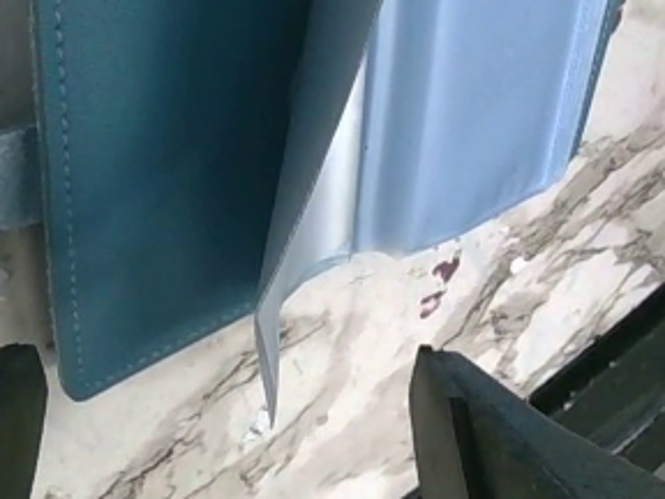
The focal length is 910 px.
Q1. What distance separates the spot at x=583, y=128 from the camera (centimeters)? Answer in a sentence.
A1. Seen from the camera, the spot at x=583, y=128 lies at a depth of 23.9 cm.

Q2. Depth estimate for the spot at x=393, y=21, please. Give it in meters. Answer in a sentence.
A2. Relative to the camera, the spot at x=393, y=21 sits at a depth of 0.177 m.

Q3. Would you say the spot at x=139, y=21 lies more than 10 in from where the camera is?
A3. No

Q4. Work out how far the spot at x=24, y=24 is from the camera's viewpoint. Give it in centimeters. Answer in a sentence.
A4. The camera is separated from the spot at x=24, y=24 by 14.0 cm.

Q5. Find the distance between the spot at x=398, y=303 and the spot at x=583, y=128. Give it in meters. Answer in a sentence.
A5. The distance from the spot at x=398, y=303 to the spot at x=583, y=128 is 0.066 m.

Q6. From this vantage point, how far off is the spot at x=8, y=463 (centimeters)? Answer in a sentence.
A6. Along the camera's viewing axis, the spot at x=8, y=463 is 12.4 cm out.

